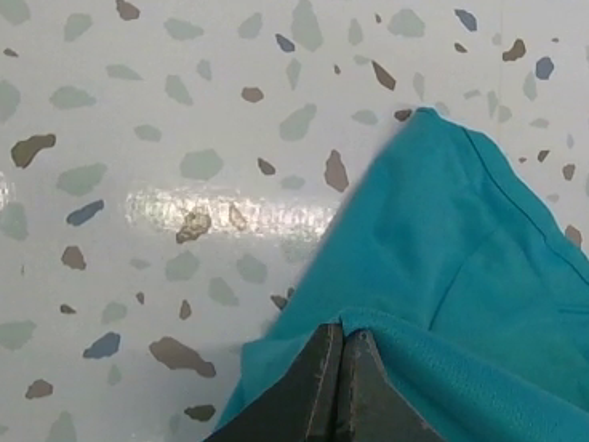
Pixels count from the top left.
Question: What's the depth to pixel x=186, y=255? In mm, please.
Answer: Approximately 291 millimetres

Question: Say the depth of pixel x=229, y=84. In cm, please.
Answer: Approximately 30.3 centimetres

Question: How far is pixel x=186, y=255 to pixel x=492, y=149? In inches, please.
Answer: Approximately 6.8 inches

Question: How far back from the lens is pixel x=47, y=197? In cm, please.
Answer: Approximately 27.8 centimetres

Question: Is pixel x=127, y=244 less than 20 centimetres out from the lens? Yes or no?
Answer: No

